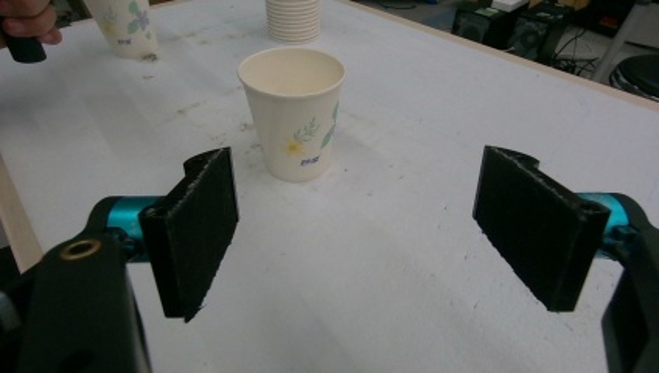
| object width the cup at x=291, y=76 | 6 cm |
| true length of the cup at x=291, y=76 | 10 cm |
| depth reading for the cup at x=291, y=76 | 26 cm |
